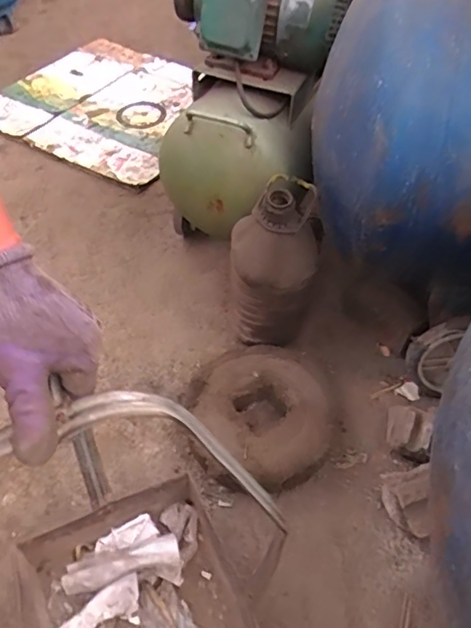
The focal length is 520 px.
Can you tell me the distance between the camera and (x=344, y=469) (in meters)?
0.851

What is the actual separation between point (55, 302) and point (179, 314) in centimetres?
73.9

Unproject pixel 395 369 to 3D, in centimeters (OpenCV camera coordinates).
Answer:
(30.0, 10.5, 98.3)

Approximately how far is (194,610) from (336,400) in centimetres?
43.6

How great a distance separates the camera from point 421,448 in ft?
2.749

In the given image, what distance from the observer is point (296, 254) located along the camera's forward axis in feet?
2.670

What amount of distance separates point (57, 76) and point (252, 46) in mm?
1258

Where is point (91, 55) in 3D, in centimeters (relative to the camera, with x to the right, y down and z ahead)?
(-51.6, -92.8, 186.0)

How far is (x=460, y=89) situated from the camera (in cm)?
61.3

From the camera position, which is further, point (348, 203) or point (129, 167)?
point (129, 167)

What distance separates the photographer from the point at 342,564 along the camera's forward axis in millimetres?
765

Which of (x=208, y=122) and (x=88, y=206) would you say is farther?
(x=88, y=206)

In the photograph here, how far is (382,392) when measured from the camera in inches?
37.70

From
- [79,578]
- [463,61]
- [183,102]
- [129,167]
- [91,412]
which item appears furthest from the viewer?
[183,102]

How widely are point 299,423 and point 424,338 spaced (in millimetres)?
262

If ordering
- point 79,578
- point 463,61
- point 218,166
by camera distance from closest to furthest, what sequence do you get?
point 463,61, point 79,578, point 218,166

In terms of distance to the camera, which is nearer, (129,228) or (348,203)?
(348,203)

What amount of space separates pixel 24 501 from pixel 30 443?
560 mm

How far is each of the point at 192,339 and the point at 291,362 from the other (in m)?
0.226

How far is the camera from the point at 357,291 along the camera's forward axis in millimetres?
1014

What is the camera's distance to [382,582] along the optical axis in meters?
0.751

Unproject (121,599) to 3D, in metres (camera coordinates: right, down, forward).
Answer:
(-0.144, 0.360, 0.665)

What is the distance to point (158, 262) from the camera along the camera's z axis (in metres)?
1.213
